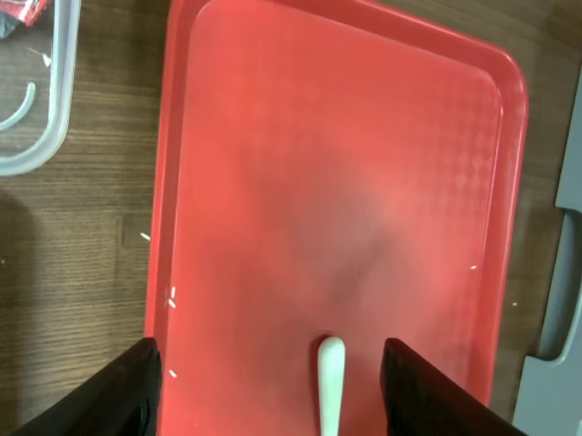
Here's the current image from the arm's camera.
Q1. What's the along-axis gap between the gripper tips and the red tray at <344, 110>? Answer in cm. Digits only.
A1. 20.8

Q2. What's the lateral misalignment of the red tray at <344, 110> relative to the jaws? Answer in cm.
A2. 4.9 to the right

